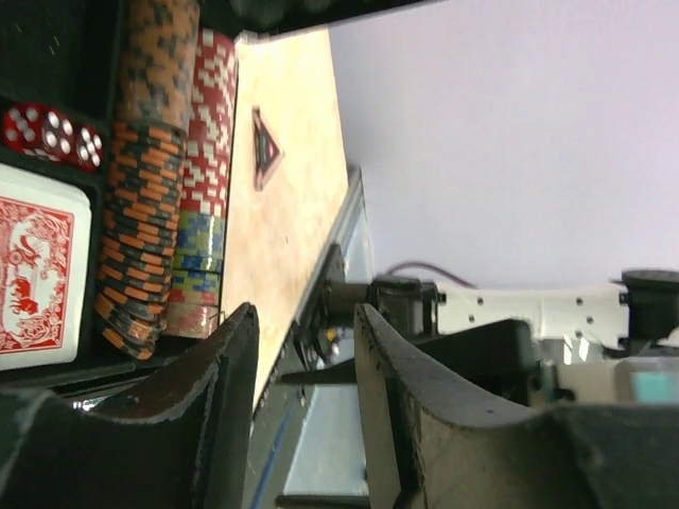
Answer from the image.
Estimate how far from the lens the point at (411, 67) is. Reply in plain English. Answer: From the lens, the point at (411, 67) is about 27.5 inches away.
Does the point at (335, 405) or the point at (145, 248) sit farther from the camera? Reply in plain English. Answer: Of the two, the point at (335, 405) and the point at (145, 248), the farther is the point at (335, 405).
Depth difference? the point at (493, 285) vs. the point at (305, 420). Reply in plain English. Answer: The front-to-back separation from the point at (305, 420) back to the point at (493, 285) is 14.3 inches.
Tell me whether the point at (501, 326) is closer to the camera than the point at (343, 211). Answer: Yes.
So how far is the point at (335, 405) from the point at (501, 326)? Reply in plain English. Answer: A string stretched from the point at (335, 405) to the point at (501, 326) would measure 20.5 inches.
